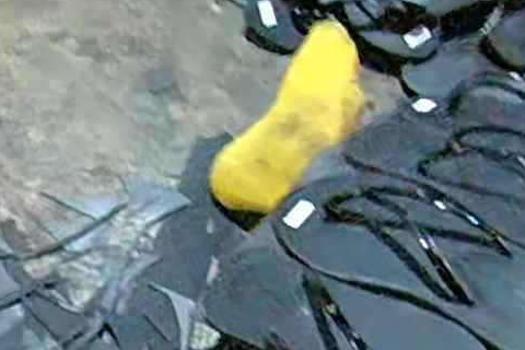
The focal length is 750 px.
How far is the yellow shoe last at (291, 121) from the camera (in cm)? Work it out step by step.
Edge pixels: (352, 39), (226, 209)
Physical size ≈ 20.6 cm
Apparent size = √((352 − 226)² + (209 − 39)²) = 212 px
Distance from the camera = focal length × physical size / apparent size = 750 × 20.6 / 212 = 72.9 cm
